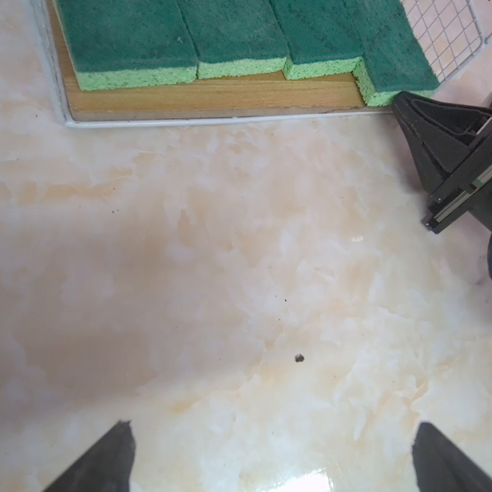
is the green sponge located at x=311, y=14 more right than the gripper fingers yes
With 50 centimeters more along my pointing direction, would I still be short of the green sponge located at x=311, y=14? no
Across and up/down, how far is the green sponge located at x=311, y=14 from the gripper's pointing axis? right: 3.7 centimeters / up: 14.1 centimeters
